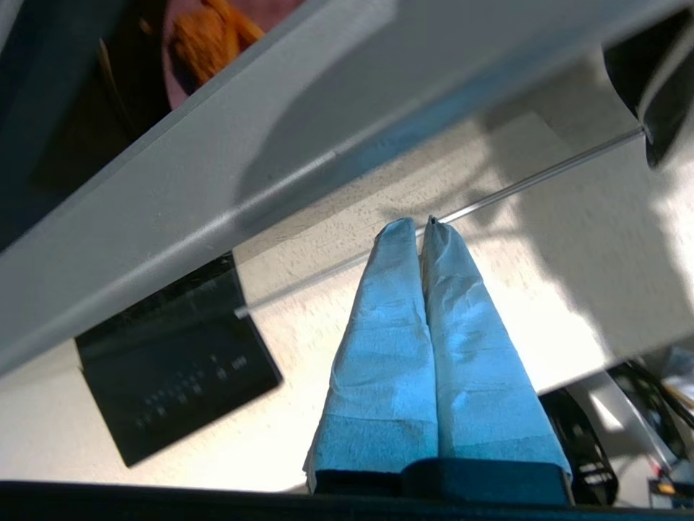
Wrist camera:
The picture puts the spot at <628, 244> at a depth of 304mm.
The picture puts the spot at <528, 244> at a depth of 336mm.
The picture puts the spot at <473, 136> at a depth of 344mm.
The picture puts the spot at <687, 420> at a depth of 855mm.
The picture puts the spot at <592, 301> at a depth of 320mm.
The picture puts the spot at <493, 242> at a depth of 347mm.
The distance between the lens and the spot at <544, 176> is 323mm.
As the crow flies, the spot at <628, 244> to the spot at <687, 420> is 789mm.
